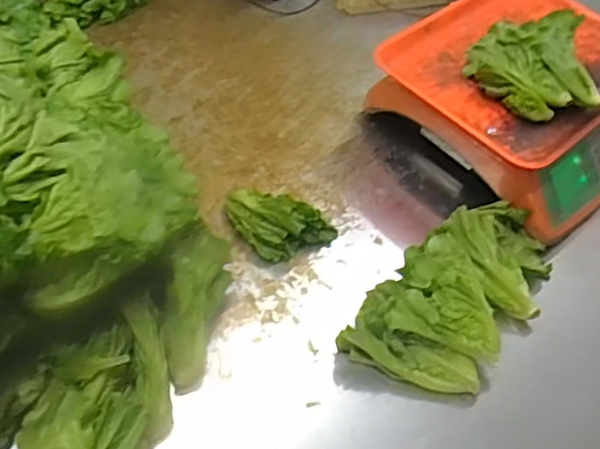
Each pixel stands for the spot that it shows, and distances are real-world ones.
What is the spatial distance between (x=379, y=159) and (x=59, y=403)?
0.471 meters

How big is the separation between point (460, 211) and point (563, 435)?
9.53 inches

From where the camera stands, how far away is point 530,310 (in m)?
0.645

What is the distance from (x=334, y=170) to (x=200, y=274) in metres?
0.262

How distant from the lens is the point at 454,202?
759 millimetres

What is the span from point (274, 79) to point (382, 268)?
1.056ft

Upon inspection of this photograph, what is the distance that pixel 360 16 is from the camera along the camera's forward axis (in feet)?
3.138

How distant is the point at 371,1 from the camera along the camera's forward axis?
93.8 cm

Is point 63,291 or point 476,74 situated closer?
point 63,291

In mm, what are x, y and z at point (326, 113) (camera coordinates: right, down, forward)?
(35, -147, 816)

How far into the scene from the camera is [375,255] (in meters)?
0.697

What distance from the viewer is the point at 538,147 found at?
657mm

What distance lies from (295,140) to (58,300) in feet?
1.312

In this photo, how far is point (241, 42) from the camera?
0.884 m

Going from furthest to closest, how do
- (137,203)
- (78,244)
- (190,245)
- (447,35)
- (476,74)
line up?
(447,35) > (476,74) > (190,245) > (137,203) > (78,244)

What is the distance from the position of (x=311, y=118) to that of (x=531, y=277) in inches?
13.07

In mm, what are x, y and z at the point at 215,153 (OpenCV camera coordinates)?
(-105, -88, 764)

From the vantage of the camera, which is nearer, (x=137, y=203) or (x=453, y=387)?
(x=137, y=203)

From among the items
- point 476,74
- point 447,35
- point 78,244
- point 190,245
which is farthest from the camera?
point 447,35

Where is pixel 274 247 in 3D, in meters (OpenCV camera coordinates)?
(-0.027, 0.025, 0.671)

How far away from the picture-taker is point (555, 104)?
0.675 metres

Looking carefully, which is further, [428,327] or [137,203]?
[428,327]

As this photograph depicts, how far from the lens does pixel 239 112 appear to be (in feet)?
2.656
